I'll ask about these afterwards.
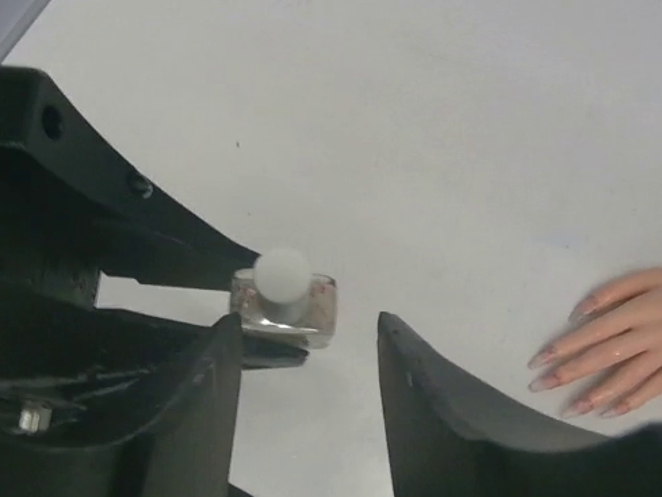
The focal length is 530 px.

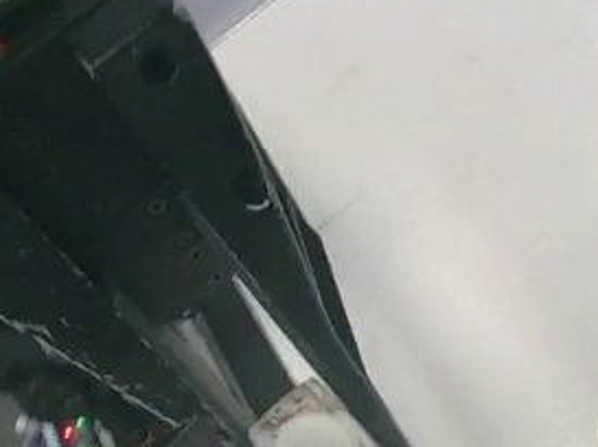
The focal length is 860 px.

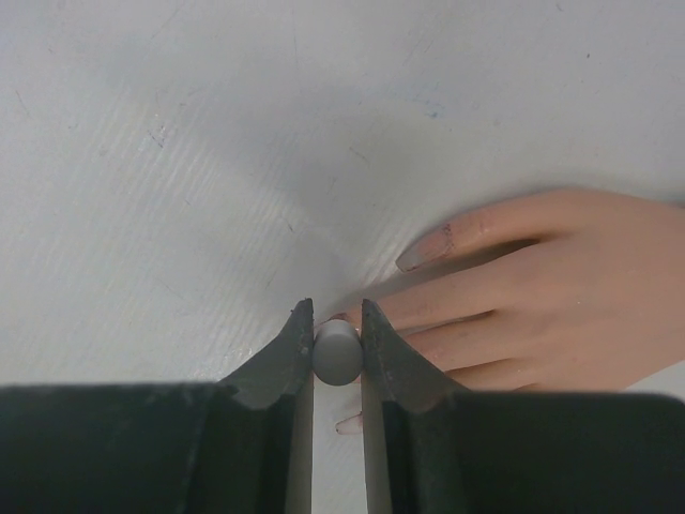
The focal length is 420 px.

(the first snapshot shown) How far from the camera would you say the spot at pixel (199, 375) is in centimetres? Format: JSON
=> {"answer_cm": 9.6}
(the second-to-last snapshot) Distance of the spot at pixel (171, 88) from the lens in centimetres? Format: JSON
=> {"answer_cm": 17.8}
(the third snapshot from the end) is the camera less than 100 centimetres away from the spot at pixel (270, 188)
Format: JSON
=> {"answer": true}
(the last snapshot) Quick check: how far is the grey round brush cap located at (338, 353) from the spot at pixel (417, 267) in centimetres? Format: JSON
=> {"answer_cm": 7.4}
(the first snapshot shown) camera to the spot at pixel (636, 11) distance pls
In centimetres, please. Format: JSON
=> {"answer_cm": 54.5}
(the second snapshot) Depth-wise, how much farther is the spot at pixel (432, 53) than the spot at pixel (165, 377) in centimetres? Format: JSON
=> {"answer_cm": 40.1}
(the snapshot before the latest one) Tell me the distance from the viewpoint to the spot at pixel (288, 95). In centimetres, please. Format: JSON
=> {"answer_cm": 63.9}
